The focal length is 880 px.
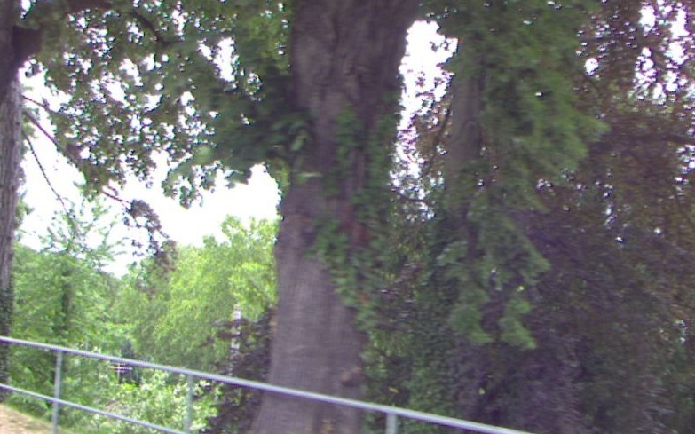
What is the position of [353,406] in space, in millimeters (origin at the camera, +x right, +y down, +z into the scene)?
(38, 1111, 5243)

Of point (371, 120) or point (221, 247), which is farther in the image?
point (221, 247)

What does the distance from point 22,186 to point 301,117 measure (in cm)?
1717

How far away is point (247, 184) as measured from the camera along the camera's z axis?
224 inches

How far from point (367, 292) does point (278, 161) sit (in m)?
1.04

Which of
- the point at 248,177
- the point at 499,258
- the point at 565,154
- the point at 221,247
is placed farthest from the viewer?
the point at 221,247

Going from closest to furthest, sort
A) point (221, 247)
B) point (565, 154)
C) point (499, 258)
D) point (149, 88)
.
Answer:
1. point (149, 88)
2. point (565, 154)
3. point (499, 258)
4. point (221, 247)

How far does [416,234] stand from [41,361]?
71.8ft

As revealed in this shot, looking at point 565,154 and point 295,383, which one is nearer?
point 295,383

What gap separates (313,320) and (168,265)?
15.7 metres

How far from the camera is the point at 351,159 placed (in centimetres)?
610

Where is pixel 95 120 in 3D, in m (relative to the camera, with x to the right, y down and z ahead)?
(-4.36, -1.57, 15.63)

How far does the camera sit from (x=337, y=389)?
5.89 meters

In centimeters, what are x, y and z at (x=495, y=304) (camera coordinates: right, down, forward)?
(172, 98, 1007)

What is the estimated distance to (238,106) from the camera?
647 cm

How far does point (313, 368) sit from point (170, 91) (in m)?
2.03

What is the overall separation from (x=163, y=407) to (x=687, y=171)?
1787 cm

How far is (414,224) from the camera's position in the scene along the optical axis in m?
17.8

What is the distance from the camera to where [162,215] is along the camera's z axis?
20702mm

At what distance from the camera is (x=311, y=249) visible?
608 cm

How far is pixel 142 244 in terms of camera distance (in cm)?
2113

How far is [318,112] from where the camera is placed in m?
6.18

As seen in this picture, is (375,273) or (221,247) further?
(221,247)
